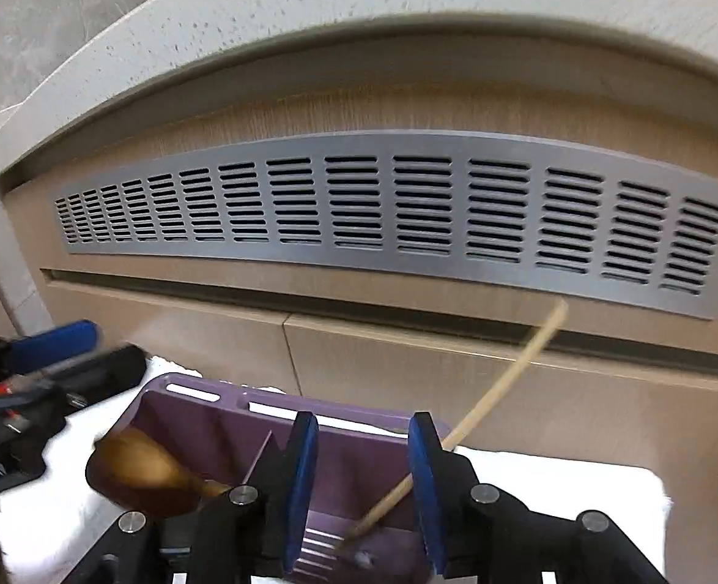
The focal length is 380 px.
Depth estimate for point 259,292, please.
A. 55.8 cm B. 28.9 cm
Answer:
B
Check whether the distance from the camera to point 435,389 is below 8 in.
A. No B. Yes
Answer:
A
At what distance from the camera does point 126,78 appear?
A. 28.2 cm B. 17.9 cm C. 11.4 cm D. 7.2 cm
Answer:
B
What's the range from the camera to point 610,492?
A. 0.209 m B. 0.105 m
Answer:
A
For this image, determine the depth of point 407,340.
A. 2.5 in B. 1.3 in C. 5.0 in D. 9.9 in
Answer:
D
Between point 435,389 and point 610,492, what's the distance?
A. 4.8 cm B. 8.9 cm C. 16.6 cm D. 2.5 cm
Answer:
C
